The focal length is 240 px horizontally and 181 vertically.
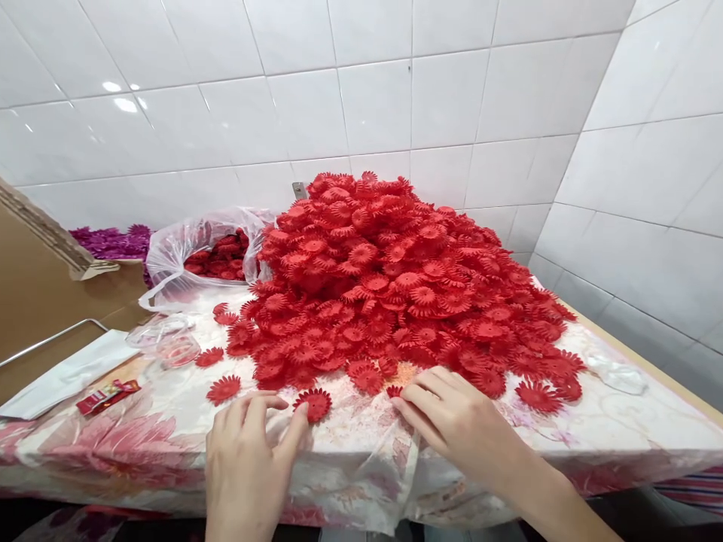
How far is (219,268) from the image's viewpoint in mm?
575

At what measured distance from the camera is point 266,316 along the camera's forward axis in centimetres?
40.3

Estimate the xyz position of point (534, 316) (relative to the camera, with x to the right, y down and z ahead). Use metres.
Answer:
(0.256, 0.088, 0.352)

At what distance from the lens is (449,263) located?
1.220ft

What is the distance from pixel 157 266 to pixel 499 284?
617mm

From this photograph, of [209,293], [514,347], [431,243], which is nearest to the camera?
[514,347]

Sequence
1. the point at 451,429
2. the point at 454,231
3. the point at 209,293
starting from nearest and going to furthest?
1. the point at 451,429
2. the point at 454,231
3. the point at 209,293

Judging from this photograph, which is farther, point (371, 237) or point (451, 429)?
point (371, 237)

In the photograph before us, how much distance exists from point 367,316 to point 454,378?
0.155m

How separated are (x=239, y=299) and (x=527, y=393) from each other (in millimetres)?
527

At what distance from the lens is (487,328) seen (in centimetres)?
30.2

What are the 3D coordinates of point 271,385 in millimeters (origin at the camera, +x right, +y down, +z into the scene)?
(-111, 189, 295)

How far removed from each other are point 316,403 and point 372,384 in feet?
0.225

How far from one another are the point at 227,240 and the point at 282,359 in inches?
17.28

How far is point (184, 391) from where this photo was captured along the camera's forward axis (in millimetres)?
304

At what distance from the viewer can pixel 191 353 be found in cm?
36.4

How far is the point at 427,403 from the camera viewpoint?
0.198 meters

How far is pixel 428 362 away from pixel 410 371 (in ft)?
0.092

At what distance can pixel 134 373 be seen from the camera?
342 mm

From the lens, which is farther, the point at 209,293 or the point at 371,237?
the point at 209,293

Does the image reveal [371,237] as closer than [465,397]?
No

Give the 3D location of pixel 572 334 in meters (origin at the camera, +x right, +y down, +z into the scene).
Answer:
(0.298, 0.119, 0.336)

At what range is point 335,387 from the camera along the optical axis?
0.958 feet
